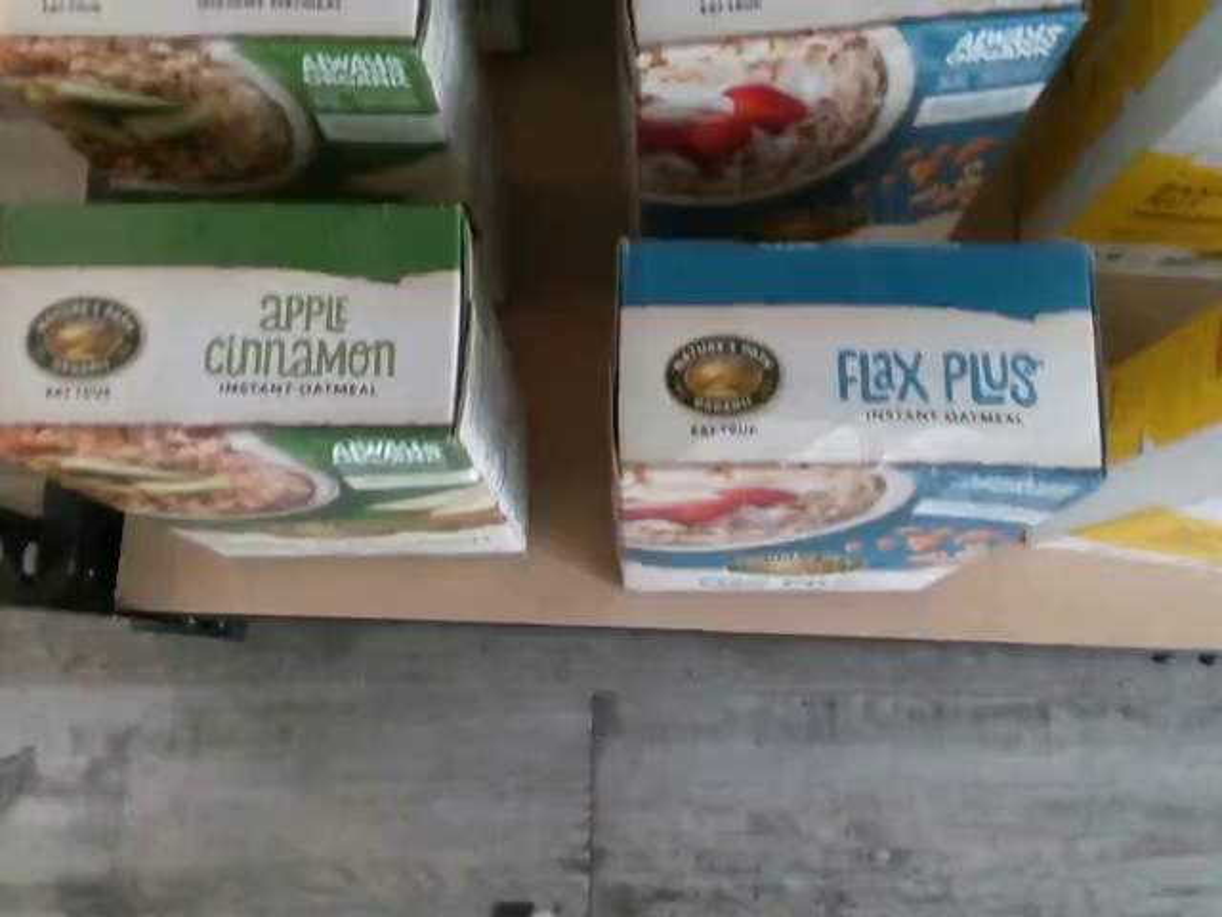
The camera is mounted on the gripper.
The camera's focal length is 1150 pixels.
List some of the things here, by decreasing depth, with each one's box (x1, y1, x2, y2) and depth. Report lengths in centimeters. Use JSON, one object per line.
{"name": "yellow box", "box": [1018, 0, 1222, 275], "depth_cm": 41.1}
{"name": "yellow box", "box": [1029, 306, 1222, 567], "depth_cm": 37.0}
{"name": "blue oatmeal box", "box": [636, 4, 1085, 241], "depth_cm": 36.4}
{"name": "green oatmeal box", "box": [0, 0, 500, 266], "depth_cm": 34.0}
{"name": "green oatmeal box", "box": [0, 203, 525, 556], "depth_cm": 29.6}
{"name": "blue oatmeal box", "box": [617, 241, 1104, 590], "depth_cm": 29.0}

